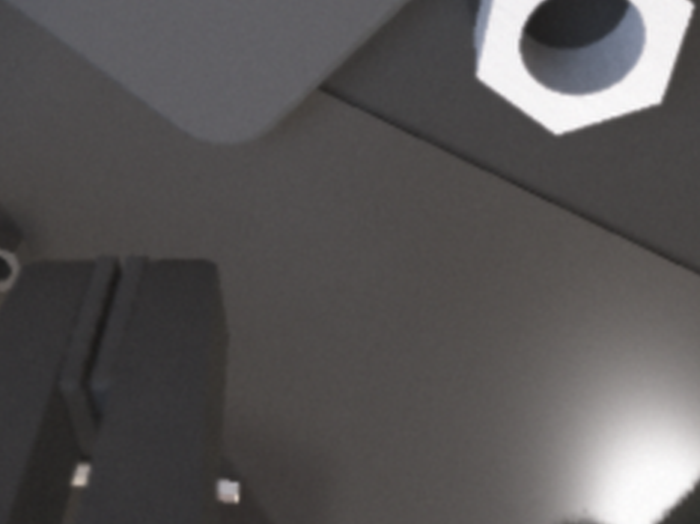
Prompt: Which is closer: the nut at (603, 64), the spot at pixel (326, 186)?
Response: nut at (603, 64)

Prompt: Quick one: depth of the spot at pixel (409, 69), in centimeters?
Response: 15.5

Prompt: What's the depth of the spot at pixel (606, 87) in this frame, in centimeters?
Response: 13.9

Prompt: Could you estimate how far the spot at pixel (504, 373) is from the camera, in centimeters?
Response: 19.5

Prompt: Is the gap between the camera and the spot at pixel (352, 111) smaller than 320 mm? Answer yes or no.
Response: Yes.

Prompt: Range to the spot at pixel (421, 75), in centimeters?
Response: 15.5

